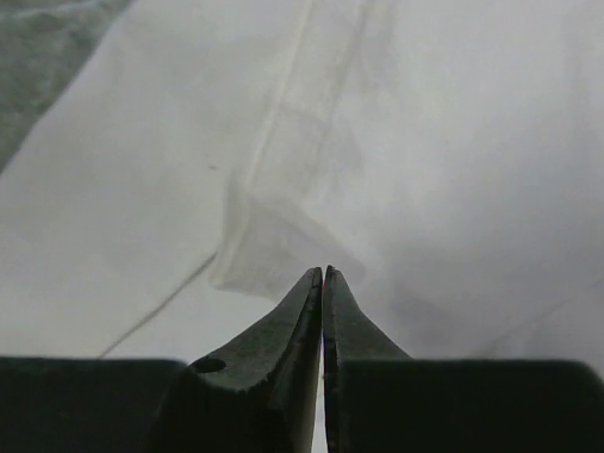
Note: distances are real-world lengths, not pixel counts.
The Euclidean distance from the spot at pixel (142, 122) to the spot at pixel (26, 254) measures 9.7 centimetres.
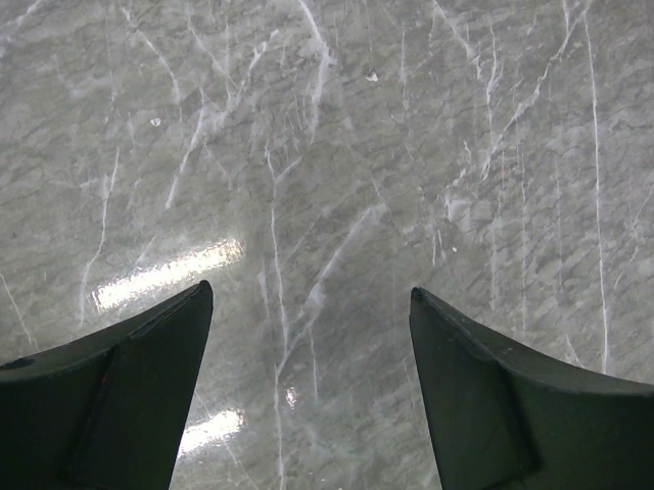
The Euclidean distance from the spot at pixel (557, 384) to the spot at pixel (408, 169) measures 28.1 centimetres.
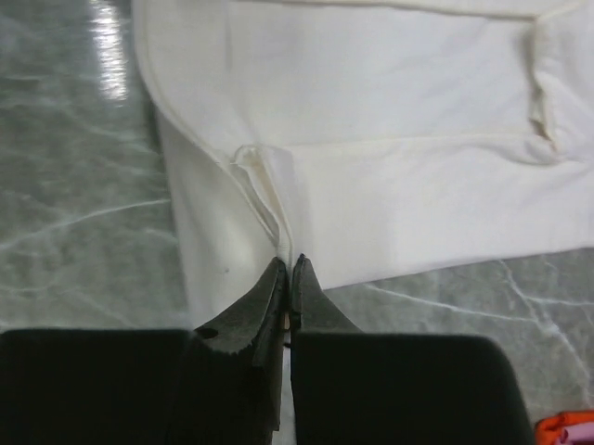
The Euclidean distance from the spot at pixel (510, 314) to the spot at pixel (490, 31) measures 22.8 centimetres.
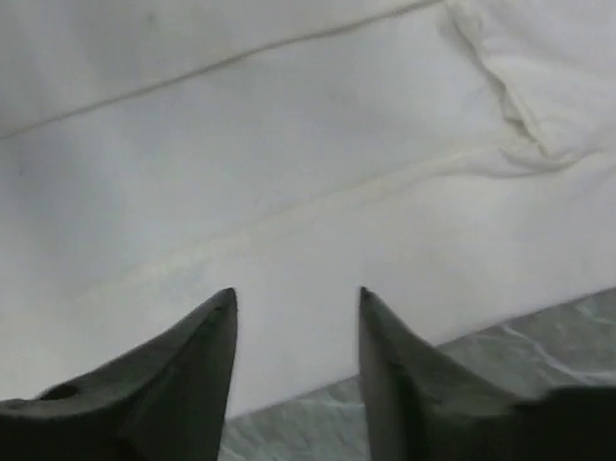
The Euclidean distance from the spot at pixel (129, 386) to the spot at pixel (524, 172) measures 24.3 centimetres.
